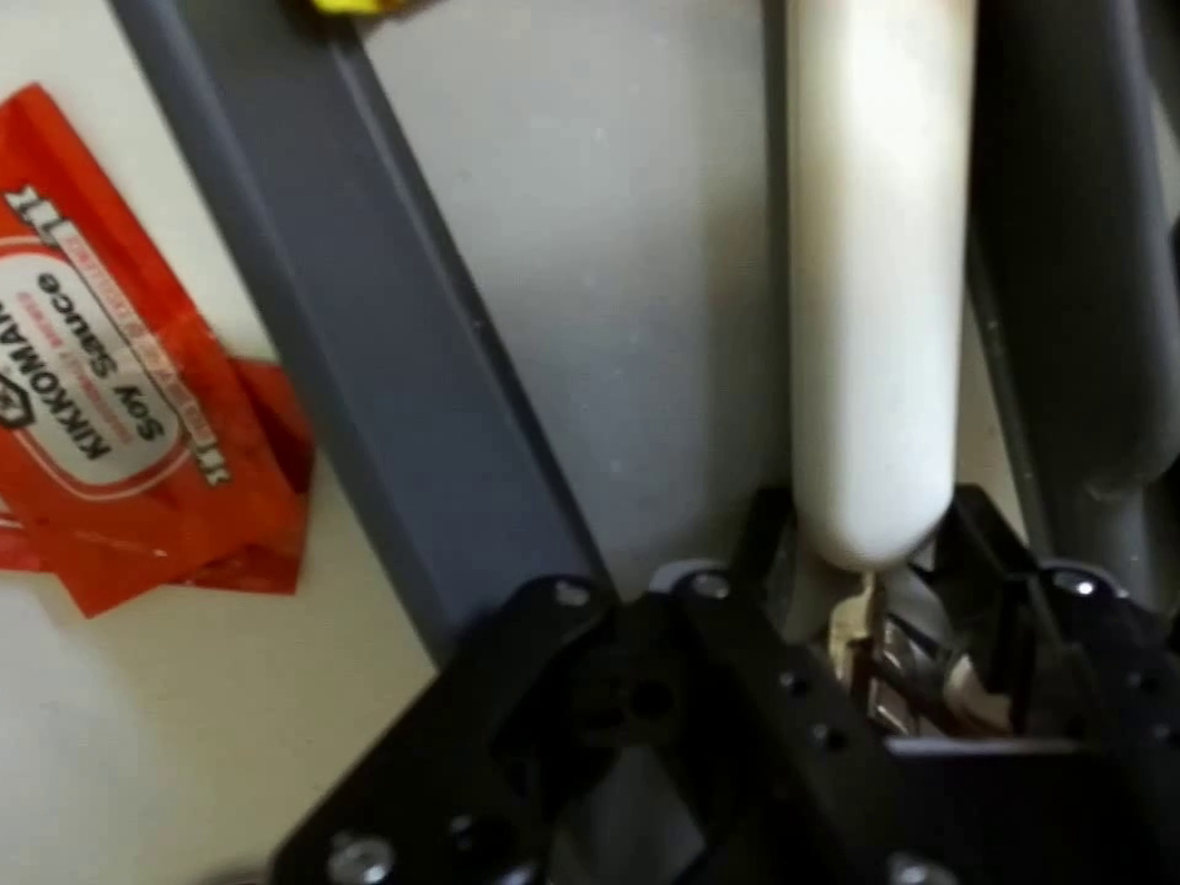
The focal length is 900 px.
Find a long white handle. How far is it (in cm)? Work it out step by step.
Position in the image: (878, 283)
Opposite edges: (793, 285), (963, 285)
Size in pixels = 963 − 793 = 170 px
True size ≈ 2.7 cm
Distance from the camera = focal length × true size ÷ size in pixels = 900 × 2.7 ÷ 170 = 14.3 cm
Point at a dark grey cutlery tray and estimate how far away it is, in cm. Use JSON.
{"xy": [393, 306], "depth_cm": 12.9}
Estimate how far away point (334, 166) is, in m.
0.123
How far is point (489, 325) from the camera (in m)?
0.154
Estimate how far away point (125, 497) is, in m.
0.152
